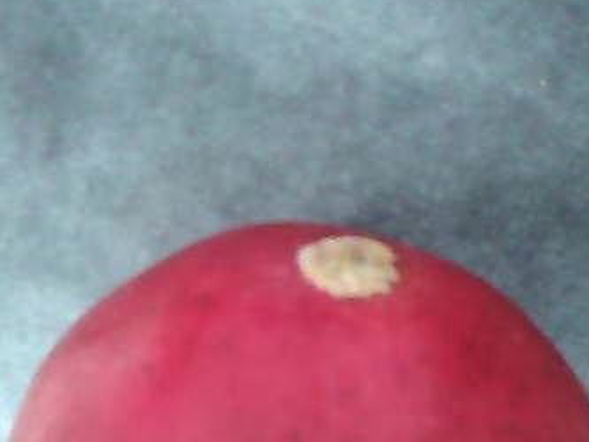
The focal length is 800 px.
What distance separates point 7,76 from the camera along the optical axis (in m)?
0.141

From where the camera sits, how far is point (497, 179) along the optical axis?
0.123m

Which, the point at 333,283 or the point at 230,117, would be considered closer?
the point at 333,283

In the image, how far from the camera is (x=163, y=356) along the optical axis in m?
0.080

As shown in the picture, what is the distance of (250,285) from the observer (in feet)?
0.282

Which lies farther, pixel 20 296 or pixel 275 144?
pixel 20 296

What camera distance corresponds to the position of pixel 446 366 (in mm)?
79

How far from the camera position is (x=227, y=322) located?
82 millimetres

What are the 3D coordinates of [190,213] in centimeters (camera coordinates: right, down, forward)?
(-1.8, -0.1, 13.8)

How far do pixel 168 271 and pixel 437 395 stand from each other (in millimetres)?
35

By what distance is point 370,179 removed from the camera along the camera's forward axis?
128 mm

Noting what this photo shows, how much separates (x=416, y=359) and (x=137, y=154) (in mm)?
75

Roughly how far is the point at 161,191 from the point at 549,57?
66 millimetres

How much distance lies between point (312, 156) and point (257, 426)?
0.064 m

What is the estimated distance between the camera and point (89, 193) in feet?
0.468

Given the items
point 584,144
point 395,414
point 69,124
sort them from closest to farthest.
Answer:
point 395,414 < point 584,144 < point 69,124

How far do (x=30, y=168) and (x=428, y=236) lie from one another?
0.071m

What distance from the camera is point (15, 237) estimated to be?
0.149 metres

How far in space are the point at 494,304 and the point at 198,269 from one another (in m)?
0.034

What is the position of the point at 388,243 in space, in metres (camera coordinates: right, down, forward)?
(0.011, 0.003, 0.097)

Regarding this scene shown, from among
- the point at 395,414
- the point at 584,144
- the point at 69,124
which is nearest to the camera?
the point at 395,414

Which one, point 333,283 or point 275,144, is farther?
point 275,144

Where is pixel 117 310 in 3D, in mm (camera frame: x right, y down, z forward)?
(-20, 10, 90)
